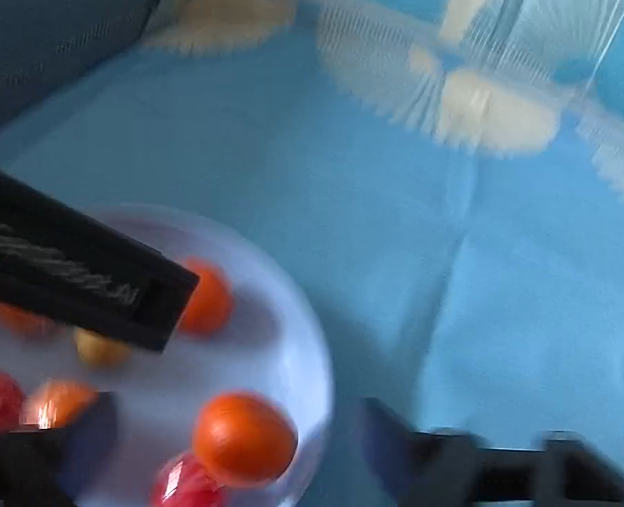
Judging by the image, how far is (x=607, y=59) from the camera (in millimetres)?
448

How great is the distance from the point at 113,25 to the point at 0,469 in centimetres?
45.1

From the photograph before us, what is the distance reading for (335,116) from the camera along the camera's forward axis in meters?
0.413

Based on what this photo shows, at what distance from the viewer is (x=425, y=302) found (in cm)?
29.6

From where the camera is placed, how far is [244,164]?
348 millimetres

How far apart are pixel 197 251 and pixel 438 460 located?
19.9 centimetres

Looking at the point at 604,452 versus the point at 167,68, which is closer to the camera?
the point at 604,452

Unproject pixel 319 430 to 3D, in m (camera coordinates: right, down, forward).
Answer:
(0.004, 0.072, 0.204)

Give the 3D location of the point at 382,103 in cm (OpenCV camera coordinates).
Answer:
(6.3, -13.1, 43.9)

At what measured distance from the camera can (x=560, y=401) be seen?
0.261m

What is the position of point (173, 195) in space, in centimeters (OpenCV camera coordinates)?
(-8.5, -3.7, 31.4)

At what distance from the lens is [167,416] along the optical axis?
8.35 inches

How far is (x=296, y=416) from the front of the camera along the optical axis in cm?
21.5

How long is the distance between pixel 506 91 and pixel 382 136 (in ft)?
0.590

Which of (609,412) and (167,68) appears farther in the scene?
(167,68)

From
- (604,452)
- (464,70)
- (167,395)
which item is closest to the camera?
(167,395)

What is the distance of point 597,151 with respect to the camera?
459 millimetres

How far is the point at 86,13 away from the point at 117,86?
3.10 inches

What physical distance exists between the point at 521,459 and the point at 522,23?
19.53 inches

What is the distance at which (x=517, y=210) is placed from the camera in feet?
1.222

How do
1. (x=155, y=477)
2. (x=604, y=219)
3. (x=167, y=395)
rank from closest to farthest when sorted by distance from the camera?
(x=155, y=477)
(x=167, y=395)
(x=604, y=219)

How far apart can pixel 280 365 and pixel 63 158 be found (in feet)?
0.669

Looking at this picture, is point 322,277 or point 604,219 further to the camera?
point 604,219
